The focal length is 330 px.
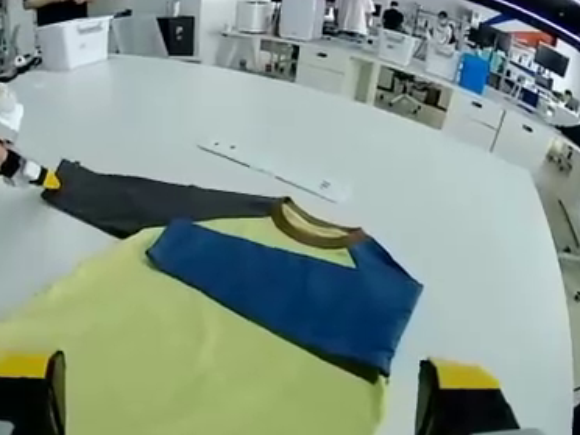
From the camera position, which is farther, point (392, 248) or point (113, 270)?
point (392, 248)

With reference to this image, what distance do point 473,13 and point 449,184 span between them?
22.100 ft

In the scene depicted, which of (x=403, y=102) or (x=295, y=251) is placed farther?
(x=403, y=102)

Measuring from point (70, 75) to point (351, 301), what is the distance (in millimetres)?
1324

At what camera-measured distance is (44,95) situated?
802 millimetres

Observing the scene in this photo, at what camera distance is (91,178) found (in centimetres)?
46.7

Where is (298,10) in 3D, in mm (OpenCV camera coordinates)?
(117, -1519, 2075)

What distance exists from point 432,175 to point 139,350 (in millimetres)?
638

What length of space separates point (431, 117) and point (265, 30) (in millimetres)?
2446

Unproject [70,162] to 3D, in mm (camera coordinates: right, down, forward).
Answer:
(-395, -99, 494)

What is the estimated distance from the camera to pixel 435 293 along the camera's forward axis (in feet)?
1.271

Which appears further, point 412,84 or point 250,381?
point 412,84

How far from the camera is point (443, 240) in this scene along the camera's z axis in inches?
18.90

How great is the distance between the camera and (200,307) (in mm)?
319

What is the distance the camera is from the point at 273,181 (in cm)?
54.1

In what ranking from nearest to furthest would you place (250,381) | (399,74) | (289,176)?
(250,381) < (289,176) < (399,74)

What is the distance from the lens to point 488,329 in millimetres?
346

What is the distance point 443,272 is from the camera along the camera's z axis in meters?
0.424

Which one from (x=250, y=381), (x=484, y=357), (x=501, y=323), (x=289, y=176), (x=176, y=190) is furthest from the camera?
(x=289, y=176)

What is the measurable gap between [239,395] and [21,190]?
1.563 ft

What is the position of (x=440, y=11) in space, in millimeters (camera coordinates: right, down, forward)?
(3210, -4012, 5152)

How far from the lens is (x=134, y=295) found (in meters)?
0.312

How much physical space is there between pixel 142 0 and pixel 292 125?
2847 mm
